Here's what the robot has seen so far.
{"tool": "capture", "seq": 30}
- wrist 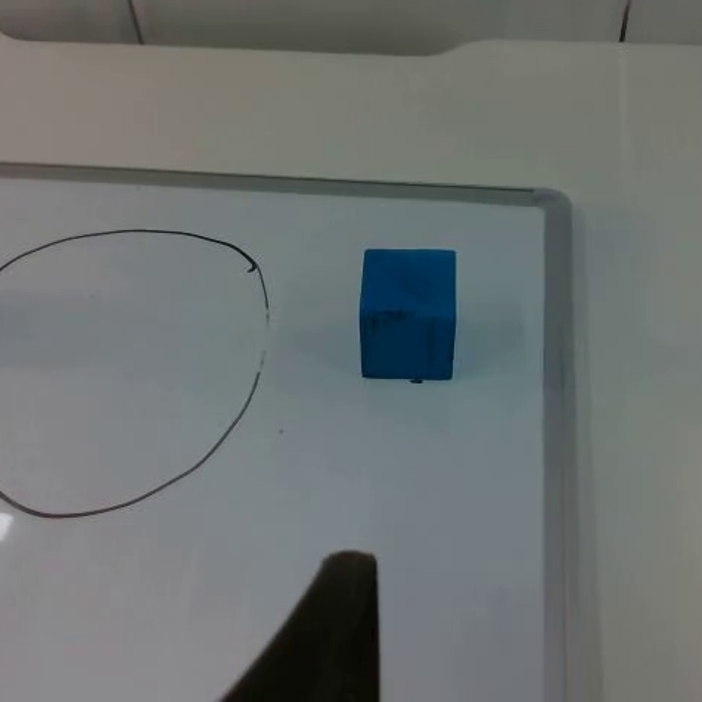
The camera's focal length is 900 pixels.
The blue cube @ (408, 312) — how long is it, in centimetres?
6.9

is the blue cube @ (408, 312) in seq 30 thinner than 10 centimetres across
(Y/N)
Y

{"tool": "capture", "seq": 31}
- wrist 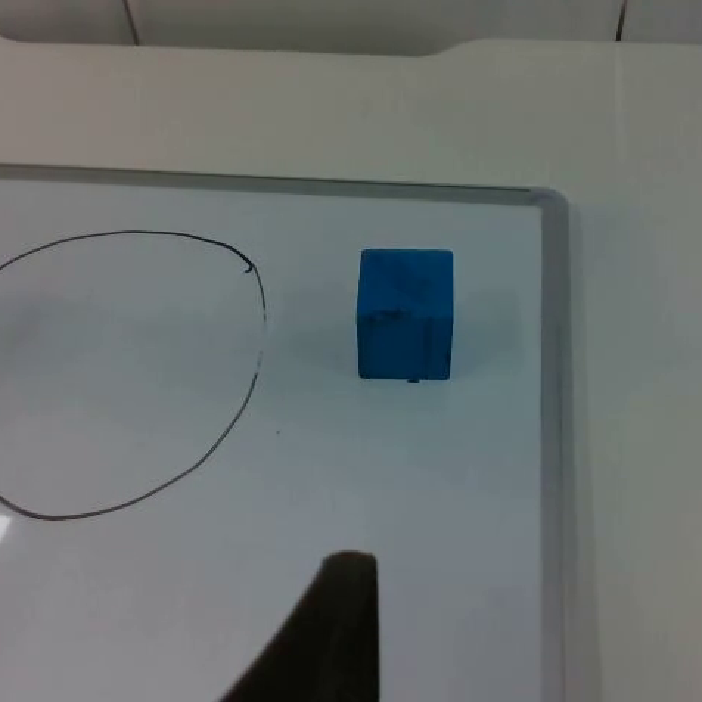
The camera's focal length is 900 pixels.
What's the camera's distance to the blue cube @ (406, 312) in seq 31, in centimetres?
44.6

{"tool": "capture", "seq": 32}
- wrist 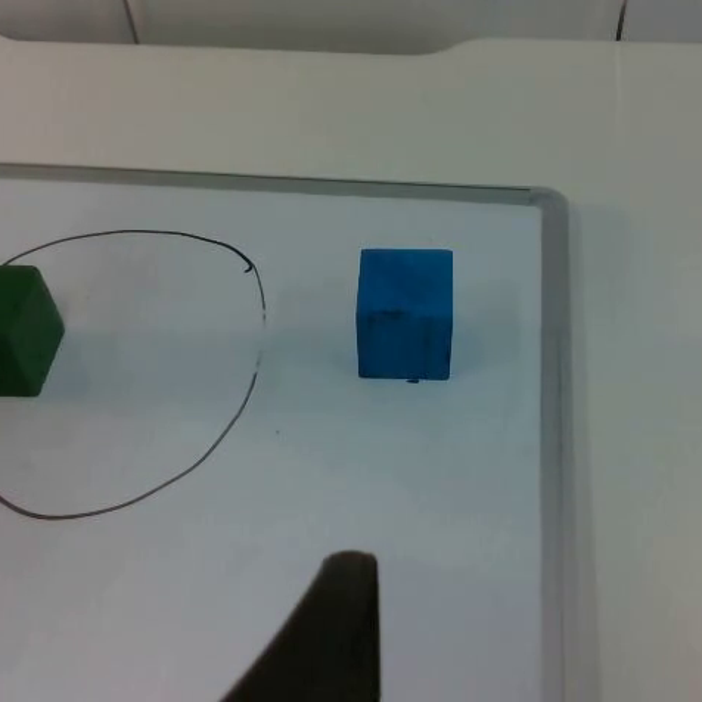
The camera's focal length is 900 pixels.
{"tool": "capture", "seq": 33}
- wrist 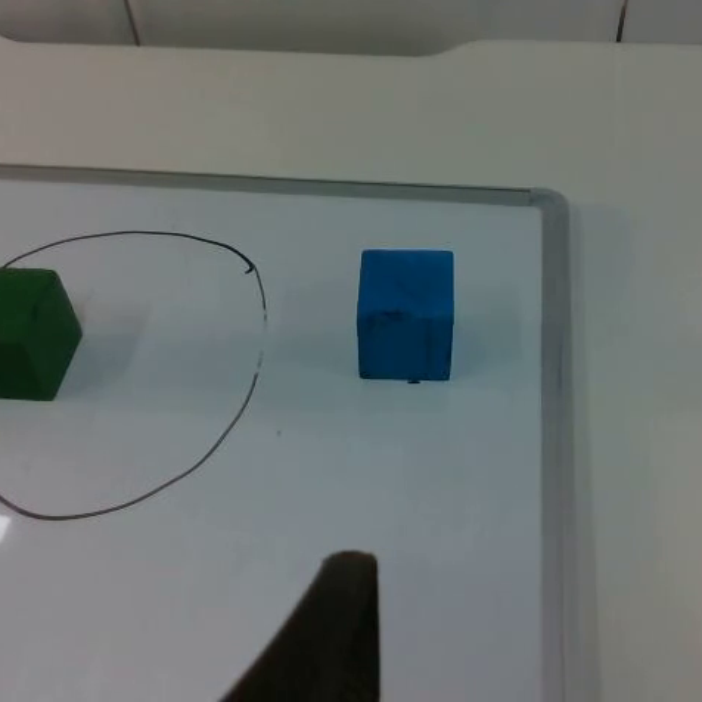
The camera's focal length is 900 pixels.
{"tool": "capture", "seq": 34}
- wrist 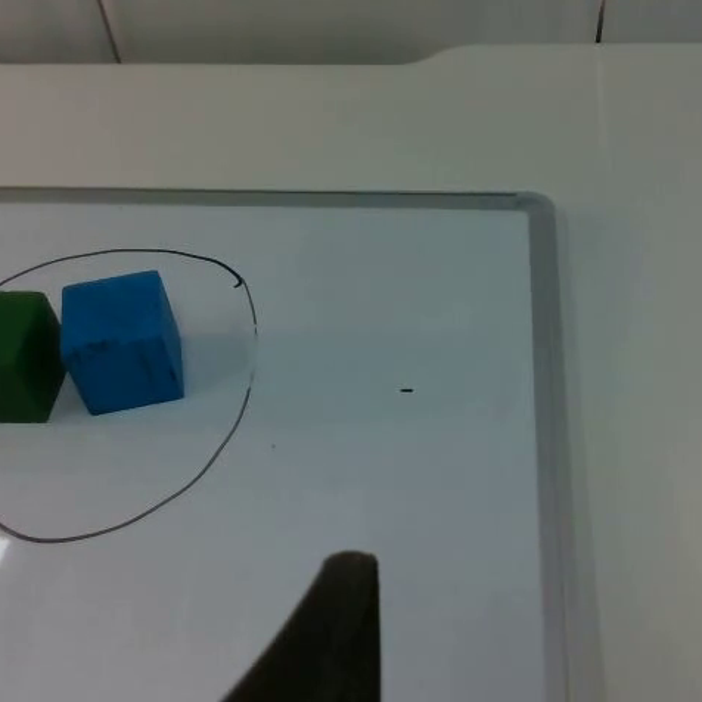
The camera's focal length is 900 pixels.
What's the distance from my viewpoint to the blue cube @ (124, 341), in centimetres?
44.2

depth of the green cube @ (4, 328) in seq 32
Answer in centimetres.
44.2

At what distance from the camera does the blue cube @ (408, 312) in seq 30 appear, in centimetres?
44.6

